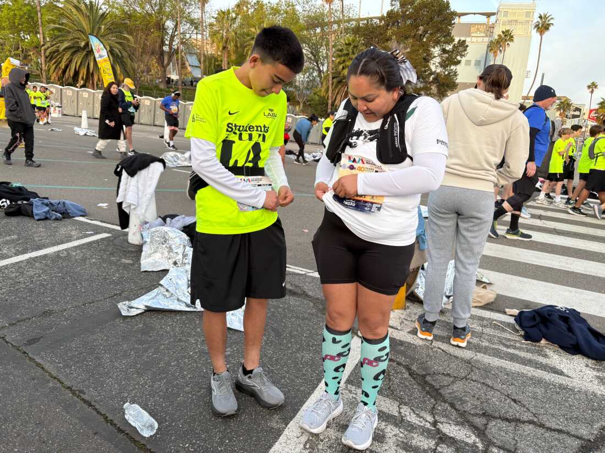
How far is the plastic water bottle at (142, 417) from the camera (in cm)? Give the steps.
Endpoints: (124, 403), (154, 434)
Actual size ≈ 22.4 cm
Size in pixels = √((154 − 124)² + (434 − 403)²) = 43 px
Focal length ≈ 440 px
Distance from the camera = focal length × actual size / size in pixels = 440 × 22.4 / 43 = 229.2 cm
